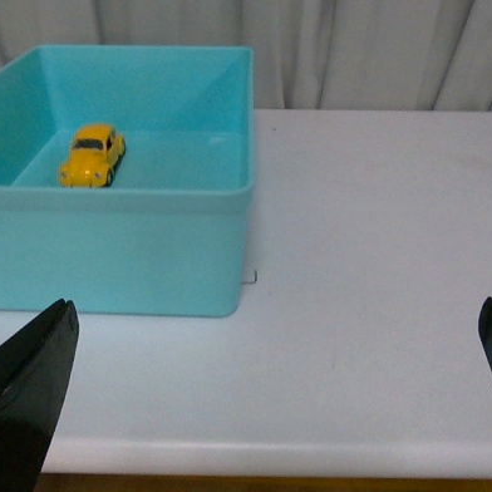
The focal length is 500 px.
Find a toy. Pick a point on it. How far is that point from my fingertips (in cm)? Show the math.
Where the fingertips would meet: at (269, 303), depth ~ 10.2 cm
Toy: at (98, 146), depth ~ 50.2 cm
Forward = object depth - fingertip depth = 50.2 - 10.2 = 40.0 cm
Right of the fingertips ~ -13.6 cm
Down from the fingertips ~ -7.3 cm
Total distance = sqrt(forward**2 + right**2 + down**2) = sqrt(40.0**2 + (-13.6)**2 + (-7.3)**2) = 42.9 cm
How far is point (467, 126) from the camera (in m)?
0.65
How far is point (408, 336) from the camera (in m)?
0.34
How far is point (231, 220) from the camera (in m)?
0.30
